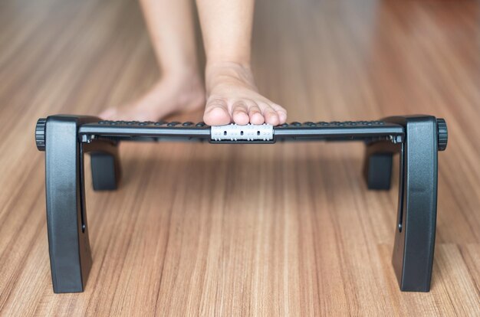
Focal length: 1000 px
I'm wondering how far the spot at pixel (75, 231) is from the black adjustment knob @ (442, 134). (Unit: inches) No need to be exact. 17
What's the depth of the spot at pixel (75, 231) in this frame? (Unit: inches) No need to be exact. 45
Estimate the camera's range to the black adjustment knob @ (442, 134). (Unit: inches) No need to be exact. 45
